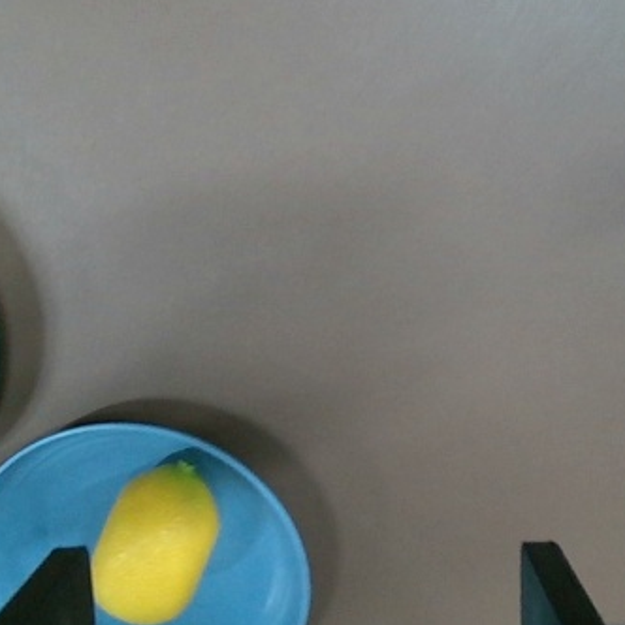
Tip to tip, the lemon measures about 8 cm.
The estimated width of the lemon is 6 cm.
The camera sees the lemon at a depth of 37 cm.
